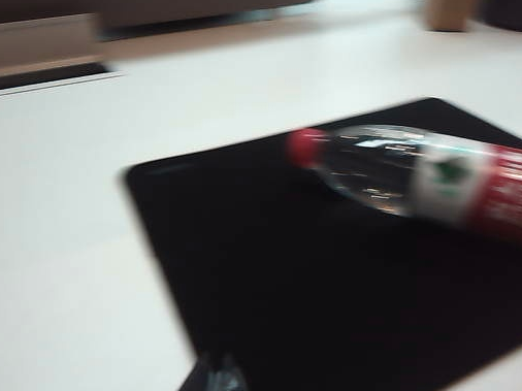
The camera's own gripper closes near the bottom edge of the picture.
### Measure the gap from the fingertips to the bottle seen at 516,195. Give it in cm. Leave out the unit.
25.5

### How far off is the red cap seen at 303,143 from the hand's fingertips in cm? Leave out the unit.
27.5

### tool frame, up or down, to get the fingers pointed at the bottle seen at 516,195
down

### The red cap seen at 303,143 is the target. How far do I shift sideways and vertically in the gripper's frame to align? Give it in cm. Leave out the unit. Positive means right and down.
4.0, 6.6

